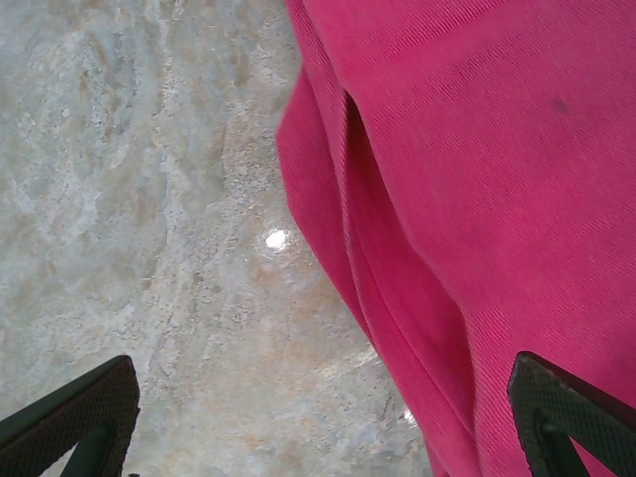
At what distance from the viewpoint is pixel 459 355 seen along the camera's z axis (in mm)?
176

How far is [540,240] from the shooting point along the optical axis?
168mm

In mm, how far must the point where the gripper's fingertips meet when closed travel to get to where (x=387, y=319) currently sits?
90

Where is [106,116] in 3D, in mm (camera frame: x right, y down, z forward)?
(-124, -74, 228)

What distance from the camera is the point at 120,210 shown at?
23.3 cm

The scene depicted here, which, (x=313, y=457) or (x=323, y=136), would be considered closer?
(x=323, y=136)

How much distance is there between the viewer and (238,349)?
227 mm

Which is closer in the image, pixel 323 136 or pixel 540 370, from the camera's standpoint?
pixel 540 370

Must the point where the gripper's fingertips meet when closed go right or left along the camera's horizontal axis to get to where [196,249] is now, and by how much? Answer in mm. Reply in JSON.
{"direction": "left", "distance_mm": 71}

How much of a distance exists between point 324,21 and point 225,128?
0.249 ft

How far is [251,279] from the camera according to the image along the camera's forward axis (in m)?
0.22

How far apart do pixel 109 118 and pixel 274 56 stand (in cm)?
10.6

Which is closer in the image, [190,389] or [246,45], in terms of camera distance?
[246,45]

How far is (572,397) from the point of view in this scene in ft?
0.23

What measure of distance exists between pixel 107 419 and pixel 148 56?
0.665ft

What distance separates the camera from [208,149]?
8.53 inches

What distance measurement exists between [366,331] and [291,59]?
0.481 ft

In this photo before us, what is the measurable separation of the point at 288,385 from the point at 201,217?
0.11m

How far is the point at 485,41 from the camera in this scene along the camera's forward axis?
169 millimetres

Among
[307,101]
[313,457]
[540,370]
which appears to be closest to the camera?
[540,370]

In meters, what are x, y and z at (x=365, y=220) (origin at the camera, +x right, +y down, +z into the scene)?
(0.022, -0.010, 0.181)

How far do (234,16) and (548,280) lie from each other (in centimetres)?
20.2

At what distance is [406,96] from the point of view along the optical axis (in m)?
0.17

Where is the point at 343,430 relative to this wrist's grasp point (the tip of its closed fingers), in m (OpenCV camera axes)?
(0.013, 0.074, 0.123)

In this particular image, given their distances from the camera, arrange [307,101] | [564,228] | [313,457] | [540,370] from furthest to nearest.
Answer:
[313,457]
[307,101]
[564,228]
[540,370]

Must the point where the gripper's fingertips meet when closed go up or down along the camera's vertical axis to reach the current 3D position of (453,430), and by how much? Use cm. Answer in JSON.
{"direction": "down", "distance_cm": 5.2}

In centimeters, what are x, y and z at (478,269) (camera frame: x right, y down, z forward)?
(7.2, 1.2, 17.3)
